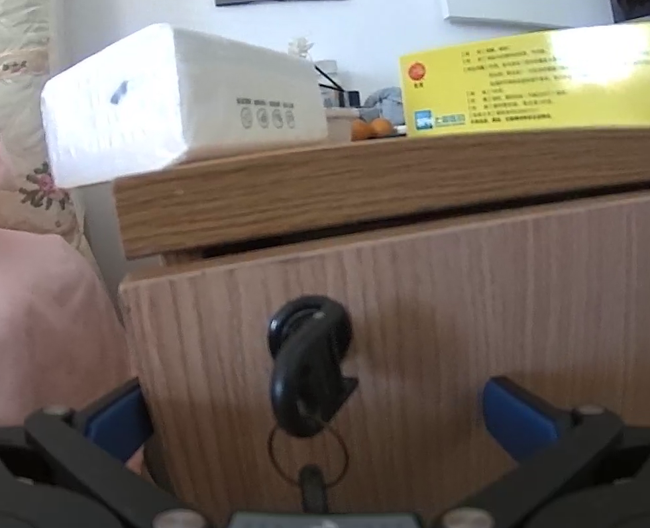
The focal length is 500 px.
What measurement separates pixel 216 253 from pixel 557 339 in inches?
4.46

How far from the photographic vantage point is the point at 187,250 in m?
0.149

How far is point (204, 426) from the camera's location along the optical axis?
0.124 m

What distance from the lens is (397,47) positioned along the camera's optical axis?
0.626m

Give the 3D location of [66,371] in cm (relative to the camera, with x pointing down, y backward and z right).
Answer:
(6.2, -24.9, -14.8)

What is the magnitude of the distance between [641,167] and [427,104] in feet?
0.428

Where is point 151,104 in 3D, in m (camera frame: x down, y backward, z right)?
(-0.062, -0.176, -0.068)

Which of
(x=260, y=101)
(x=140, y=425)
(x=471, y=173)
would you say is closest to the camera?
(x=140, y=425)

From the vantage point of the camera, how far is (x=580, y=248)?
5.56 inches

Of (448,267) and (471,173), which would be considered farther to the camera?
(471,173)

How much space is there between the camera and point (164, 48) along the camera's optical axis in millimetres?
168

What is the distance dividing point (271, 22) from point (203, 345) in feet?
1.840

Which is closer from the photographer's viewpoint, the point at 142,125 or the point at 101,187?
the point at 142,125

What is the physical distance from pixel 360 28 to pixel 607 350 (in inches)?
22.67

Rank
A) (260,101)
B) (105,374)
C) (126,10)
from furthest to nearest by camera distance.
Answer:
(126,10)
(105,374)
(260,101)

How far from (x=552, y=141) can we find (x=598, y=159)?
2.8cm

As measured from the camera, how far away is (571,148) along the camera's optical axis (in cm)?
17.4

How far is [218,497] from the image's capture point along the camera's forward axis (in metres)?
0.128

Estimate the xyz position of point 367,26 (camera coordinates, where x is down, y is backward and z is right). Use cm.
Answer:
(-32.1, -60.8, 5.7)

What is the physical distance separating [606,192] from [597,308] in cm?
7.2

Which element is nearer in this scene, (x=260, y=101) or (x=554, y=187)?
(x=554, y=187)

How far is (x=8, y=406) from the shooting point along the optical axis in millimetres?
173

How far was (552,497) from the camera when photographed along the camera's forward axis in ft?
0.213
